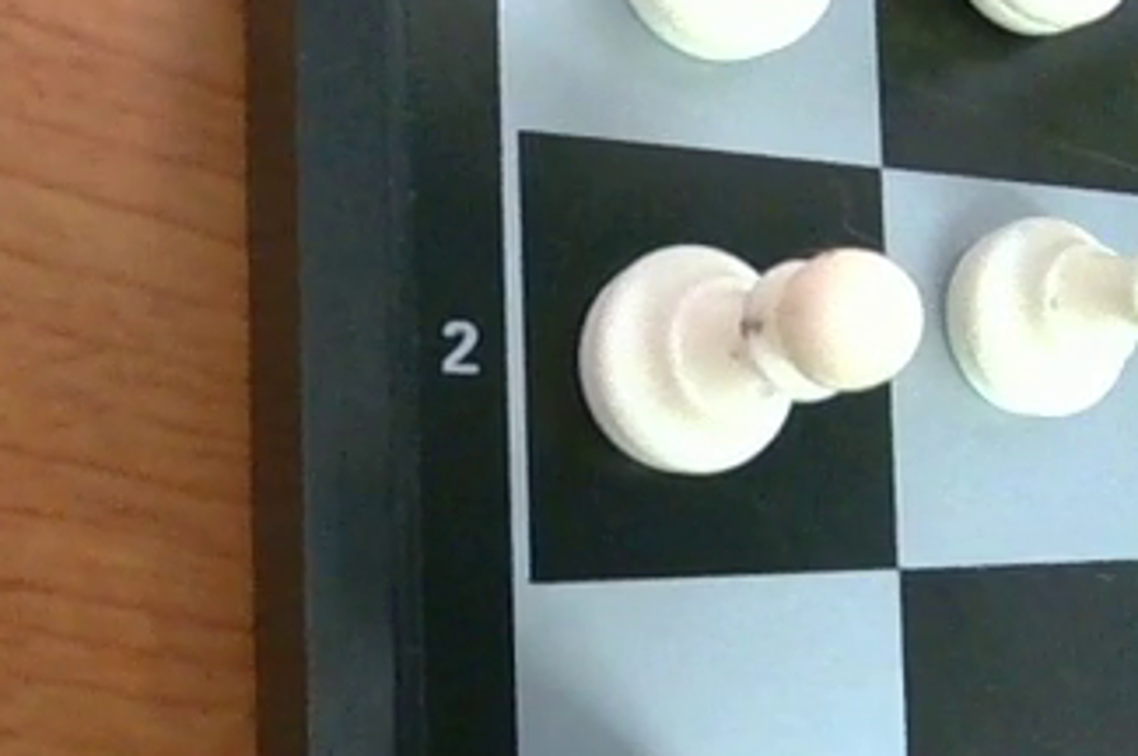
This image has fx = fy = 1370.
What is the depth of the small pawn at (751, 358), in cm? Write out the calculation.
Real size ≈ 1.4 cm
Endpoints: (751, 267), (751, 456)
Size in the image = 456 - 267 = 189 px
Depth = focal length · real size / size in the image = 1370 · 1.4 / 189 = 10.1 cm
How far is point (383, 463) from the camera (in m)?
0.10
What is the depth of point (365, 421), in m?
0.10
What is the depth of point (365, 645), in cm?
9.5
